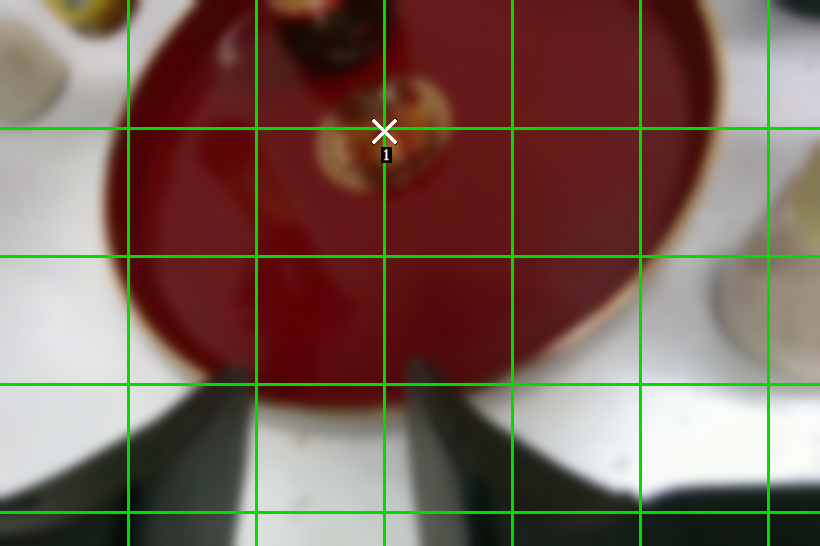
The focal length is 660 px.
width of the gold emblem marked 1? Approximately 7.0 centimeters.
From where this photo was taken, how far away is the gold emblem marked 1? The gold emblem marked 1 sits about 33.3 centimeters away.
